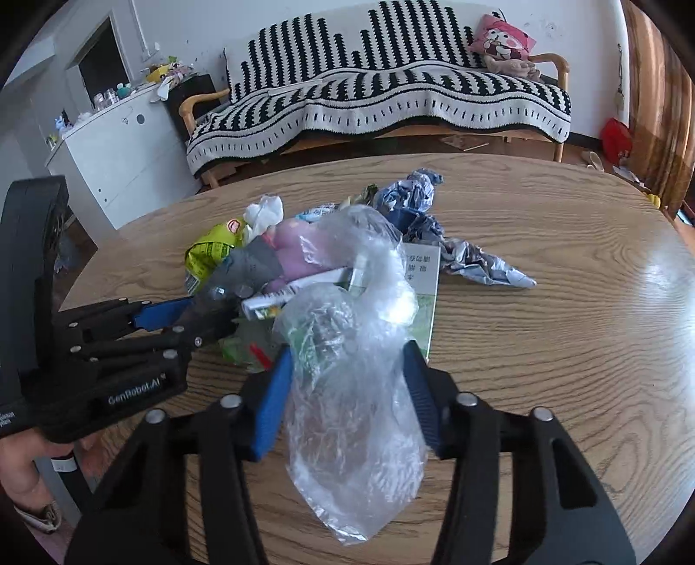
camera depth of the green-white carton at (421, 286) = 154 millimeters
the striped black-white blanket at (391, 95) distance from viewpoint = 721 millimeters
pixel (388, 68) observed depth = 974 millimeters
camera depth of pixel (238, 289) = 154 millimeters
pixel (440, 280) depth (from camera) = 189 millimeters
